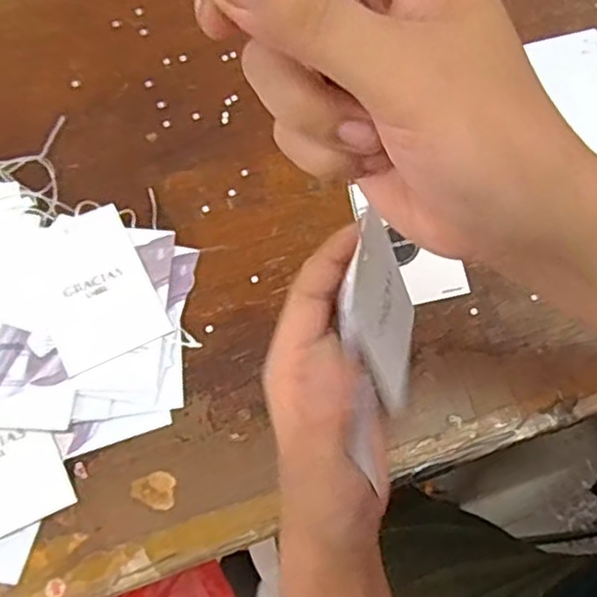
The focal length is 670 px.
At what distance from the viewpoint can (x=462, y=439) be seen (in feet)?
1.24

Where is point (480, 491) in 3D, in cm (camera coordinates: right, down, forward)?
(29.0, 29.9, 102.2)

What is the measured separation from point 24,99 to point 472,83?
0.42m

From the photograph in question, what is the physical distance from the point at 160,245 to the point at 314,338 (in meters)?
0.19

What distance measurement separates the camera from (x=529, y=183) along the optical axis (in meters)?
0.17

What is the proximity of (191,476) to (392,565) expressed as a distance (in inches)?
8.59

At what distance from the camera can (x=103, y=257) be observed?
1.438ft

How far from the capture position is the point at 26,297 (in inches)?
16.92

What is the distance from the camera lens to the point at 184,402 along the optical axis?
16.38 inches

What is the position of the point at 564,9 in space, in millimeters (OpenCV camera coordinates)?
(196, -213, 454)

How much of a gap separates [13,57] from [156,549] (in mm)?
362

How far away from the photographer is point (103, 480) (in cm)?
40.9

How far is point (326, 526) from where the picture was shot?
28.8 centimetres

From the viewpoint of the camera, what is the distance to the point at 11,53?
1.732 ft

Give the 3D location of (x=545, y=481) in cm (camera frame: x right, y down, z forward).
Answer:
(39.5, 29.0, 101.8)

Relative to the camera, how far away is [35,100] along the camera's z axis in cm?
51.0
